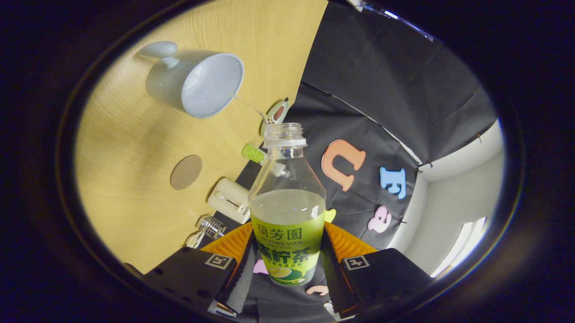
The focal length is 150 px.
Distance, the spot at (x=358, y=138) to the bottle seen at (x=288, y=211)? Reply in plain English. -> Somewhere around 93.8 centimeters.
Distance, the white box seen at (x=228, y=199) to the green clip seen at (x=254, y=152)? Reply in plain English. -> Somewhere around 22.7 centimeters.
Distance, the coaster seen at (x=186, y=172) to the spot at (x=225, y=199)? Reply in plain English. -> Somewhere around 18.0 centimeters.
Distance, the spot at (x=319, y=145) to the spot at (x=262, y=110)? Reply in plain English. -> Somewhere around 41.3 centimeters.
